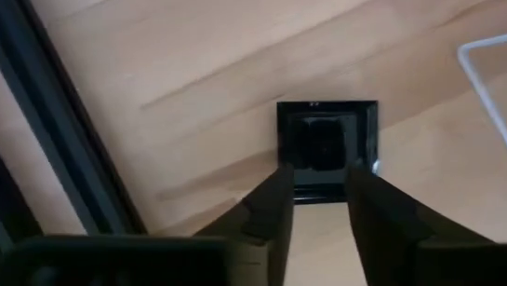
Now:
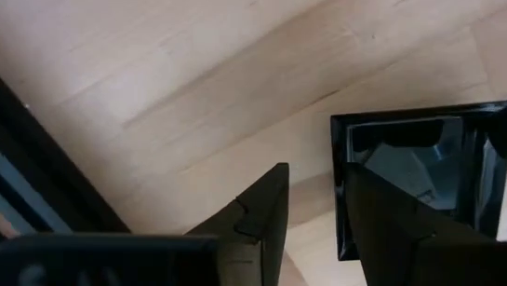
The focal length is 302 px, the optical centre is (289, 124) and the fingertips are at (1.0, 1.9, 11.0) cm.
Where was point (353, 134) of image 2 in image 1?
[290, 118]
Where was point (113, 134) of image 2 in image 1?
[133, 113]
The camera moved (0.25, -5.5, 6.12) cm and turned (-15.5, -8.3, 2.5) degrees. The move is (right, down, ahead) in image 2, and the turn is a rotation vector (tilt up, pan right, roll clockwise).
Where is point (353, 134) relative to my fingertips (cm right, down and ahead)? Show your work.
Match in image 1: (290, 118)
Lens distortion: small
Without the rotation = (290, 118) rotated by (15.5, 8.3, -2.5) degrees = (333, 32)
Disparity in y = 32 - 134 = -102 px
Pixels from centre = 32 - 124 = -92 px
Depth = (focal length × move down - pixels from centre × move ahead) / disparity = (302 × (-5.5) - (-92) × 6.12) / (-102) = (-1661 - (-563.04)) / (-102) = -1097.96 / (-102) = 10.8 cm
Right of the camera = (x - centre x) × depth / focal length = (353 - 289) × 10.8 / 302 = 2.3 cm
Down from the camera = (y - centre y) × depth / focal length = (134 - 124) × 10.8 / 302 = 0.4 cm
From the fingertips = (right, down, depth) - fingertips = (2.3, 0.4, 10.8) - (1.0, 1.9, 11.0) = (1.3, -1.5, -0.2) cm
Is that point where the fingertips would close? maybe
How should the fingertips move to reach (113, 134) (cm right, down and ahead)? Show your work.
Match in image 1: (133, 113)
Lens distortion: small
Without the rotation = (133, 113) rotated by (15.5, 8.3, -2.5) degrees = (178, 37)
Disparity in y = 37 - 134 = -97 px
Pixels from centre = 37 - 124 = -87 px
Depth = (focal length × move down - pixels from centre × move ahead) / disparity = (302 × (-5.5) - (-87) × 6.12) / (-97) = (-1661 - (-532.44)) / (-97) = -1128.56 / (-97) = 11.6 cm
Right of the camera = (x - centre x) × depth / focal length = (113 - 289) × 11.6 / 302 = -6.8 cm
Down from the camera = (y - centre y) × depth / focal length = (134 - 124) × 11.6 / 302 = 0.4 cm
From the fingertips = (right, down, depth) - fingertips = (-6.8, 0.4, 11.6) - (1.0, 1.9, 11.0) = (-7.8, -1.5, 0.6) cm
Is that point where the fingertips would close? no
